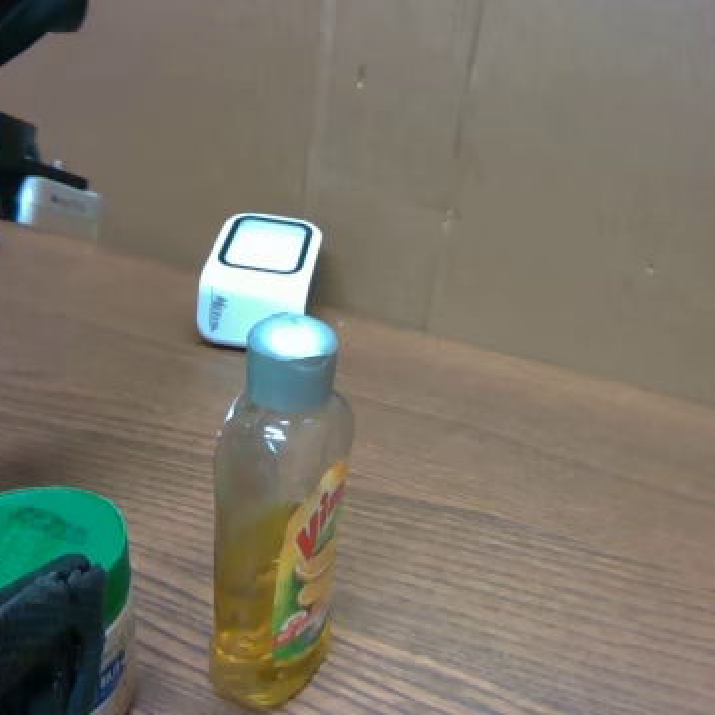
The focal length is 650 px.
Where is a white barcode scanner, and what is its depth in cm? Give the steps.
Position in the image: (263, 257)
Opposite edges: (204, 268), (306, 293)
Size in the image = sqrt((306 - 204)**2 + (293 - 268)**2) = 105 px
Physical size ~ 8.9 cm
Depth = focal length * physical size / size in the image = 650 * 8.9 / 105 = 55.1 cm
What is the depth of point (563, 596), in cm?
35.6
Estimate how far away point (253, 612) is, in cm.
24.5
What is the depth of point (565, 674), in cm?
31.0
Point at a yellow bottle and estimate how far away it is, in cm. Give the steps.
Position in the image: (285, 439)
Opposite edges: (218, 504), (338, 517)
Size in the image = sqrt((338 - 218)**2 + (517 - 504)**2) = 121 px
Physical size ~ 4.4 cm
Depth = focal length * physical size / size in the image = 650 * 4.4 / 121 = 23.6 cm
